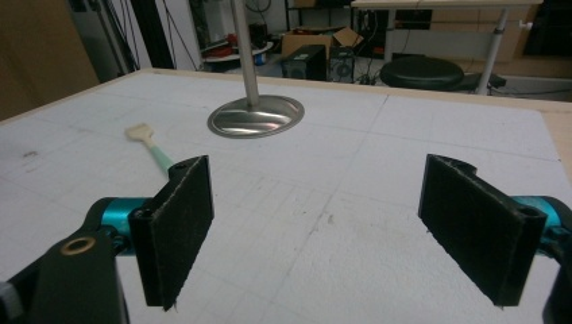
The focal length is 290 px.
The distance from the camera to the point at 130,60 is 134.5 centimeters.
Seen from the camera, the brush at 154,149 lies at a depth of 39.0 centimeters.
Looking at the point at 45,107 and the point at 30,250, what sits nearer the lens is the point at 30,250.
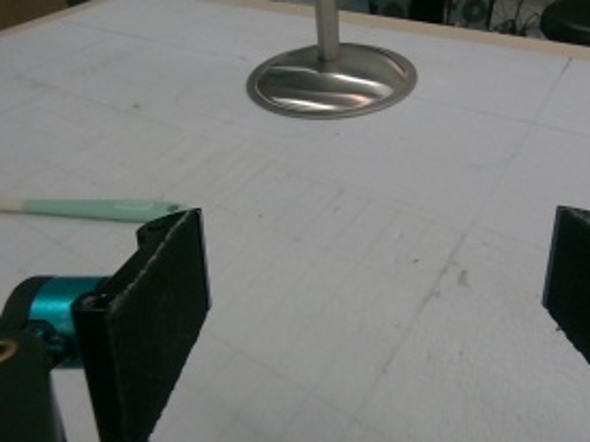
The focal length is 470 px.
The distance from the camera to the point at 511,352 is 19.1 centimeters.
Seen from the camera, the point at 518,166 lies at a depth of 28.6 centimeters.
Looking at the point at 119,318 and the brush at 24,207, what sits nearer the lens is the point at 119,318.
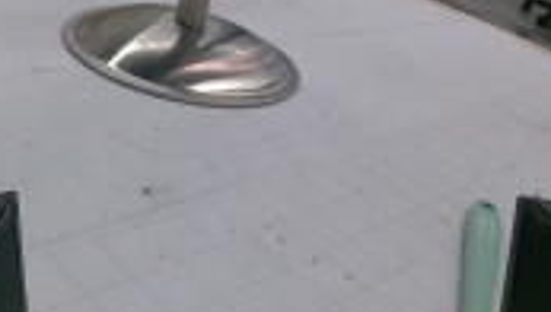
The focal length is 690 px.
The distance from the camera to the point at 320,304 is 25.5 centimeters.
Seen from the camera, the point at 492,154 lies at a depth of 42.3 centimeters.
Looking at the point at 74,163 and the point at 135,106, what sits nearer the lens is the point at 74,163.
